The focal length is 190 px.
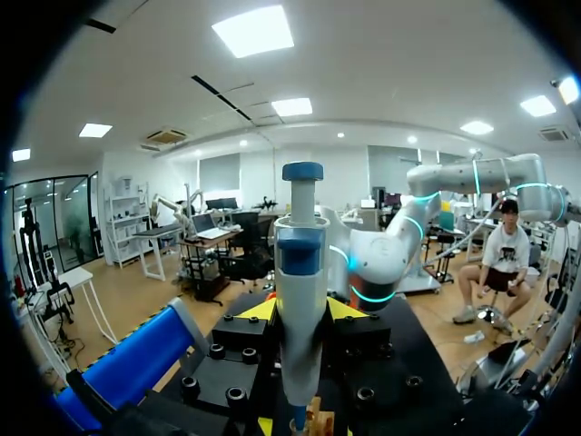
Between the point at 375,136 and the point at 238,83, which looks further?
the point at 375,136

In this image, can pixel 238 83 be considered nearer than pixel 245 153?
Yes

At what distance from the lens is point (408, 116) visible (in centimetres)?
272.6

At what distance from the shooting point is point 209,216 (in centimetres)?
226.4

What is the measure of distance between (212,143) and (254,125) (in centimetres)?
114.5

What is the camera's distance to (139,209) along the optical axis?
3.424 meters

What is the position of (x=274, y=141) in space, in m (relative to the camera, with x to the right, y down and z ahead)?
(-0.620, -2.117, 4.396)

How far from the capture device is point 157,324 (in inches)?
7.17

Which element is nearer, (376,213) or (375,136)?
(375,136)

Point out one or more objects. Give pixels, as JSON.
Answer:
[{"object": "pipette", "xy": [300, 301]}]

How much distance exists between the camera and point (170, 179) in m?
4.553

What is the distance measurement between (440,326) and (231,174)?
19.232ft

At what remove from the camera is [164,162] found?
428.7cm

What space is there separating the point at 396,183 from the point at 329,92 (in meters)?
3.652

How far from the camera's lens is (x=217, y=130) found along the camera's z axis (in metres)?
3.443

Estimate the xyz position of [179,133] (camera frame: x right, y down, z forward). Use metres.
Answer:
(-2.471, -1.913, 3.052)

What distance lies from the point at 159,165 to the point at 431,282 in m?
6.397

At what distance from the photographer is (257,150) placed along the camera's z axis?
5.099 metres
